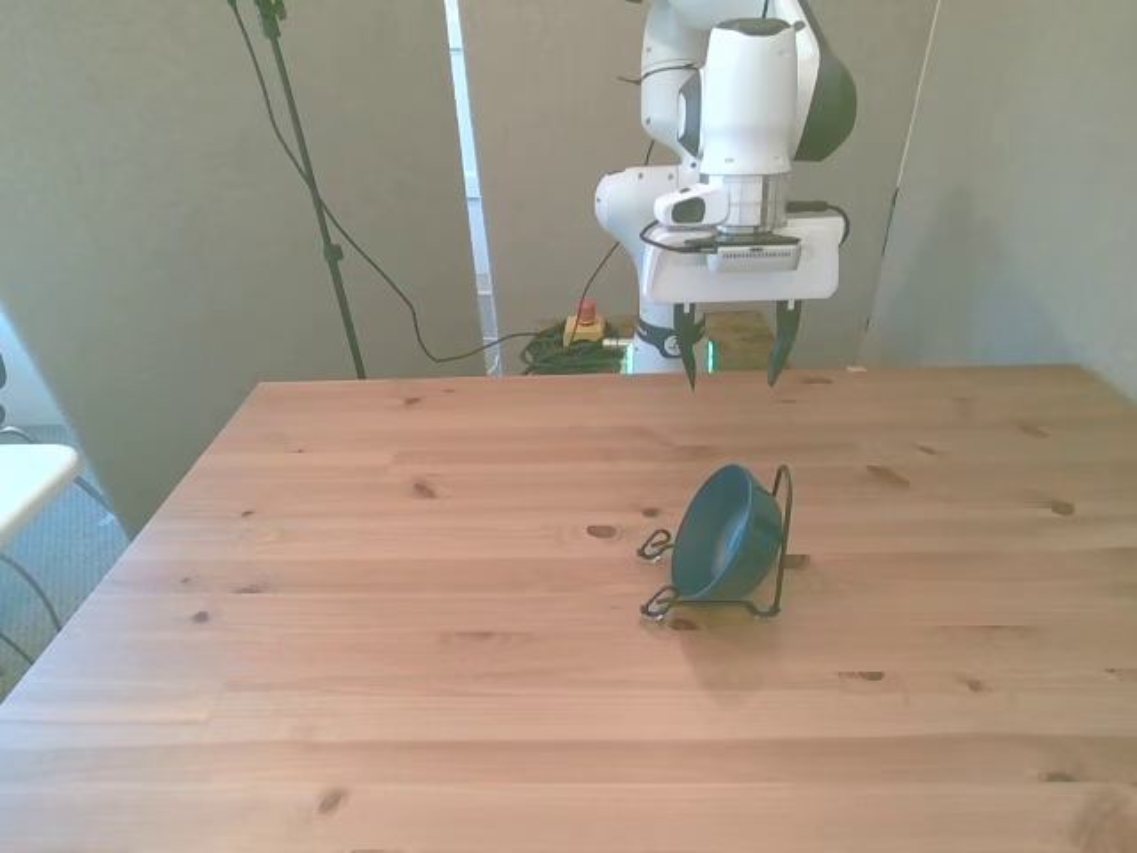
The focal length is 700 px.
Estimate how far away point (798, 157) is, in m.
0.737
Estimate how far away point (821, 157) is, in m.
0.735
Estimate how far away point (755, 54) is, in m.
0.605
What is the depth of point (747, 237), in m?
0.687
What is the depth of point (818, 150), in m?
0.724
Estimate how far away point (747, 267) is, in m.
0.703
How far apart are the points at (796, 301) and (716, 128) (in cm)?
19.3
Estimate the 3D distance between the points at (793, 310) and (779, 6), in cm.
34.2
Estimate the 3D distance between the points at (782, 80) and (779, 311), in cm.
21.9
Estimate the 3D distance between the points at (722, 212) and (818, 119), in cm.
15.2
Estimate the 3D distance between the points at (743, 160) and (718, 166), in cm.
2.4
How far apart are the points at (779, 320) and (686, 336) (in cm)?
9.7
